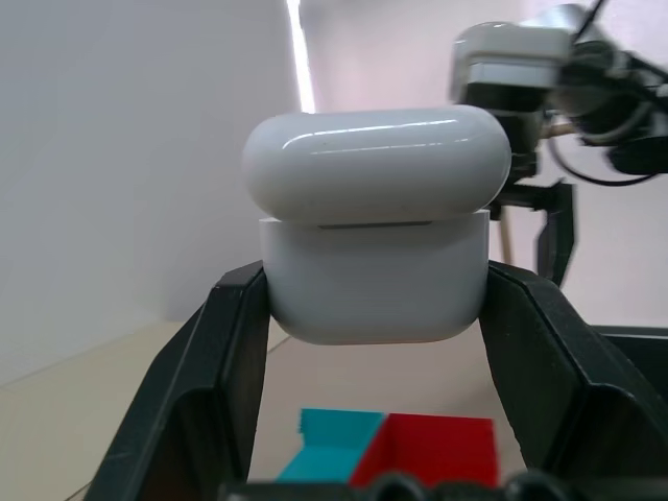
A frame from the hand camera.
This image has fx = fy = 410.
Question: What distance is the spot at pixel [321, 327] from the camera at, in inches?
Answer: about 3.5 inches

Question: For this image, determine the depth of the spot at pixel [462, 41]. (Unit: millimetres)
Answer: about 226 millimetres

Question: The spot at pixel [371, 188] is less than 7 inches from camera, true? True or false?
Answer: true

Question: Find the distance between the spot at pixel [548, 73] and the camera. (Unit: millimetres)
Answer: about 219 millimetres

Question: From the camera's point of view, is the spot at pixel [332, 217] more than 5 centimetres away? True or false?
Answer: true

